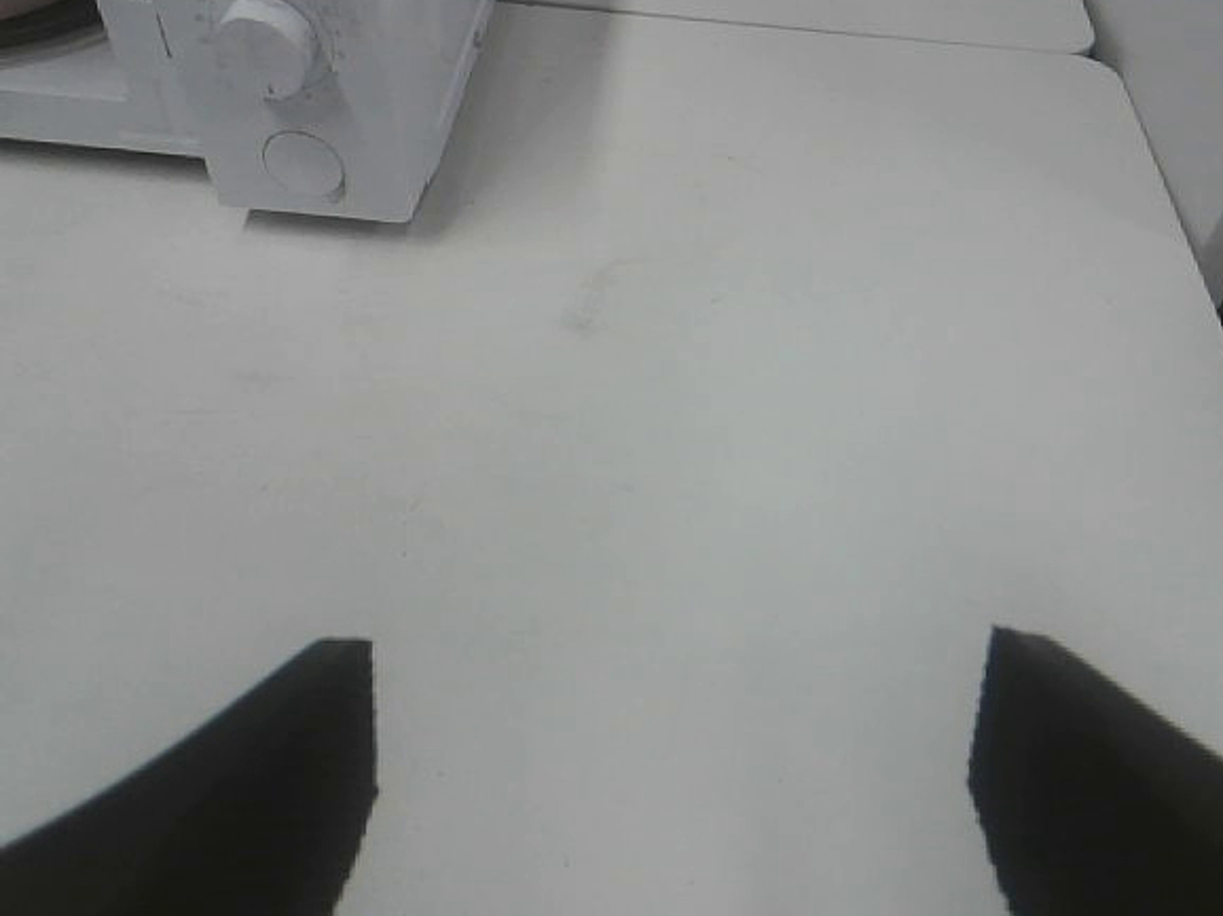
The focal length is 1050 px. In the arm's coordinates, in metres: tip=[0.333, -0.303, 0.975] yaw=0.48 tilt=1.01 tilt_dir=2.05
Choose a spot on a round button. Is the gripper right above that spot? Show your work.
Round button: at (303, 166)
Where the gripper would land: below the picture
Offset right in the picture ≈ -0.163 m
Offset up in the picture ≈ 0.349 m
Picture right, in the arm's axes = (cos(yaw), sin(yaw)) = (cos(0.48), sin(0.48)) = (0.887, 0.462)
Picture up, in the arm's axes = (-sin(yaw), cos(yaw)) = (-0.462, 0.887)
Move = offset right * picture right + offset up * picture up = -0.163 * (0.887, 0.462) + 0.349 * (-0.462, 0.887) = (-0.306, 0.234) m
New position = tip + move = (0.333, -0.303) + (-0.306, 0.234) = (0.027, -0.069) m
Length of the move = sqrt((-0.306)^2 + 0.234^2) = 0.385 m
Lined up (within 0.02 m)? 0.385 >= 0.02, so no
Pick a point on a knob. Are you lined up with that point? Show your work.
Knob: at (265, 47)
Where the gripper would land: below the picture
Offset right in the picture ≈ -0.159 m
Offset up in the picture ≈ 0.335 m
Picture right, in the arm's axes = (cos(yaw), sin(yaw)) = (cos(0.48), sin(0.48)) = (0.887, 0.462)
Picture up, in the arm's axes = (-sin(yaw), cos(yaw)) = (-0.462, 0.887)
Move = offset right * picture right + offset up * picture up = -0.159 * (0.887, 0.462) + 0.335 * (-0.462, 0.887) = (-0.296, 0.224) m
New position = tip + move = (0.333, -0.303) + (-0.296, 0.224) = (0.037, -0.079) m
Length of the move = sqrt((-0.296)^2 + 0.224^2) = 0.371 m
Lined up (within 0.02 m)? 0.371 >= 0.02, so no
